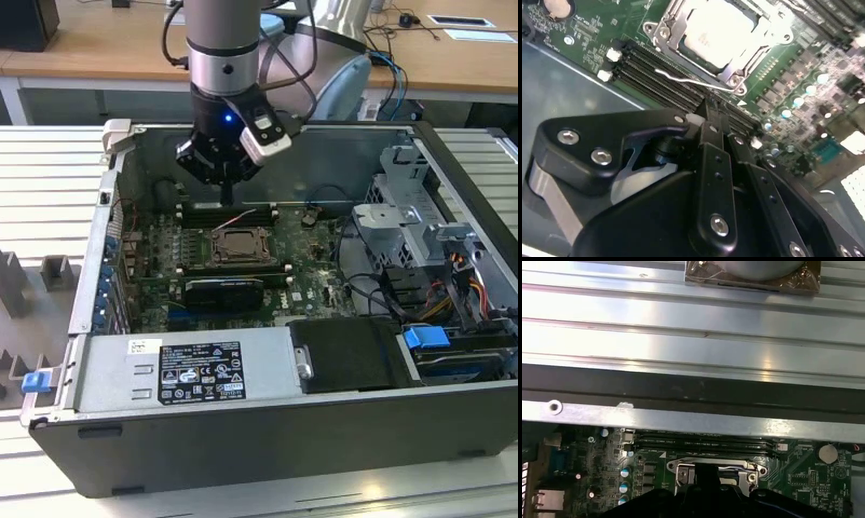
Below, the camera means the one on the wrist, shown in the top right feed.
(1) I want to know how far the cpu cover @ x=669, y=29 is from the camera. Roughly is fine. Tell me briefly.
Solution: Depth: 18 cm.
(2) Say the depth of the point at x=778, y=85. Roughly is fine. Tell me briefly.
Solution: Roughly 19 cm from the viewpoint.
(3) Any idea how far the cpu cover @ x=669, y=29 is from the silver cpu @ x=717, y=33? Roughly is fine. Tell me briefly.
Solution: Roughly 4 cm in a straight line.
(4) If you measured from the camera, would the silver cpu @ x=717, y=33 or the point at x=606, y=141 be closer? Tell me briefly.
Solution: The nearer one is the point at x=606, y=141.
